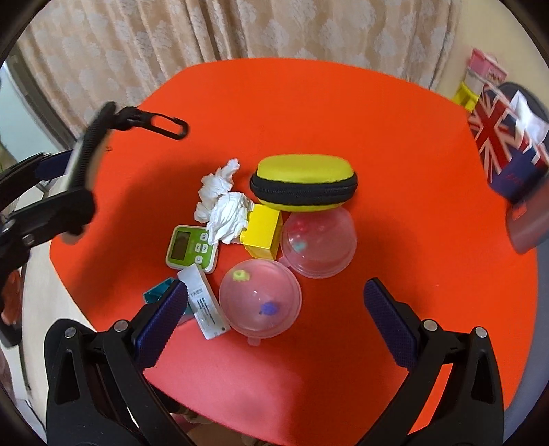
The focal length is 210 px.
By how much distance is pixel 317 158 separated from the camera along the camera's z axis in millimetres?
150

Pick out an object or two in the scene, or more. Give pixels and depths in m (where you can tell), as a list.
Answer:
- yellow block [263, 231]: 0.142 m
- crumpled tissue [225, 212]: 0.149 m
- green timer [192, 246]: 0.169 m
- clear domes [261, 298]

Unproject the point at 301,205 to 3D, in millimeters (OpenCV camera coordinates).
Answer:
(17, -10, 132)

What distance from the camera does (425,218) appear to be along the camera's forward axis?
0.535 feet

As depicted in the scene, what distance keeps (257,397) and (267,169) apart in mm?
167

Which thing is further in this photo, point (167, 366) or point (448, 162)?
point (448, 162)

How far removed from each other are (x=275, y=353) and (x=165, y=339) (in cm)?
8.6

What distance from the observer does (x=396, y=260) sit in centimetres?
15.1

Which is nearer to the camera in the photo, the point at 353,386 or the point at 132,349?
the point at 132,349

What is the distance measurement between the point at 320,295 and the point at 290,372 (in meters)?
0.063

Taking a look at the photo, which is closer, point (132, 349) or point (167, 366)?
point (132, 349)

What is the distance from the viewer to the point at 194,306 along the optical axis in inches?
5.56

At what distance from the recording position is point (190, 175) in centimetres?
21.2

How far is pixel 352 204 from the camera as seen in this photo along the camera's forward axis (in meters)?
0.177

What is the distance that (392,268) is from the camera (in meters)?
0.149

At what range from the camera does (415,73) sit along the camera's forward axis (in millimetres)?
754

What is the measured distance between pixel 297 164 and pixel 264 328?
11.8 centimetres

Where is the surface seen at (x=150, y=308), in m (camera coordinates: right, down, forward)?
(-0.055, 0.038, 0.076)
